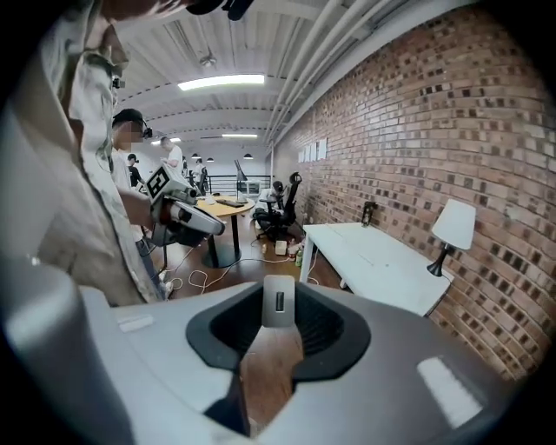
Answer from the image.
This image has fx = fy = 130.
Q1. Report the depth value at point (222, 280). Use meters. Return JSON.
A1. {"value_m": 1.340}

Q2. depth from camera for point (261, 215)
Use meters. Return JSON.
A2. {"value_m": 2.175}

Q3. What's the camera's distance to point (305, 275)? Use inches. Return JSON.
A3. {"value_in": 42.0}

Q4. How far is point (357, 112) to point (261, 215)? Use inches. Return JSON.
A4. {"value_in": 74.5}

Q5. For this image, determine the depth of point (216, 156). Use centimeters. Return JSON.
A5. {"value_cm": 469.3}

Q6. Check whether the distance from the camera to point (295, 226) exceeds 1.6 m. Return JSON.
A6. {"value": true}

